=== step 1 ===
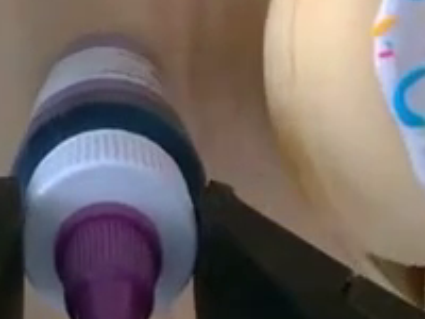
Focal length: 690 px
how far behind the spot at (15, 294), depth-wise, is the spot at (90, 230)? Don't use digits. one inch
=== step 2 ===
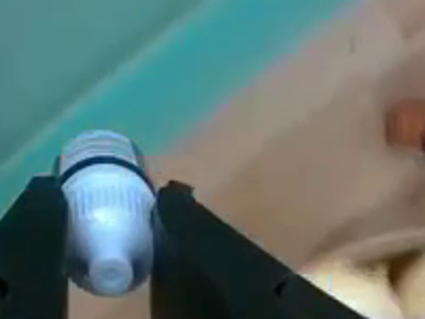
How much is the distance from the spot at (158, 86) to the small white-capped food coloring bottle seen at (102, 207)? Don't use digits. six inches
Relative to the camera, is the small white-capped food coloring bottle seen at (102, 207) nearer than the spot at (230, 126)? yes
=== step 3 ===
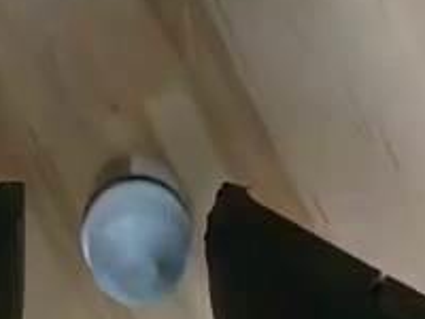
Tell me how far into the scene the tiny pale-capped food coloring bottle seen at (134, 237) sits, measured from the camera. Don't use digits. four inches
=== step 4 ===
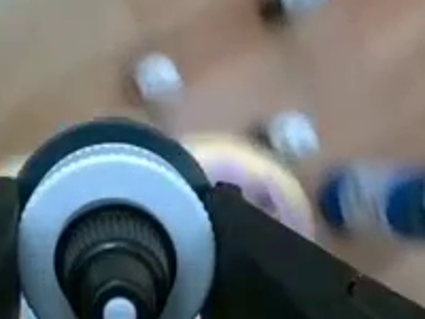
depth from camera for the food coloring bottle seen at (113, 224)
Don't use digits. three inches
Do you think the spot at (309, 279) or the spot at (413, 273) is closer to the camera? the spot at (309, 279)
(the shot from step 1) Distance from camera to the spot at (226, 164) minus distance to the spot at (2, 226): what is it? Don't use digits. five inches
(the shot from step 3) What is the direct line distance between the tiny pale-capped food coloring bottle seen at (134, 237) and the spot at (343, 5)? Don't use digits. three inches
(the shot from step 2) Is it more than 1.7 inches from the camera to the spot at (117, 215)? yes
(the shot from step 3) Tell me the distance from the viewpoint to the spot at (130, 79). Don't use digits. five inches
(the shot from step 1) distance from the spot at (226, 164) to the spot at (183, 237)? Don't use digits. four inches
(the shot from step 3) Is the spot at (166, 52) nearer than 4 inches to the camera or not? no
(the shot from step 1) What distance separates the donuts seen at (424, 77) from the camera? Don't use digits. six inches
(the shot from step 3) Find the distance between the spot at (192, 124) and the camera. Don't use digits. six inches
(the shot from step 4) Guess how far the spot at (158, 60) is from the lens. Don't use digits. twelve inches
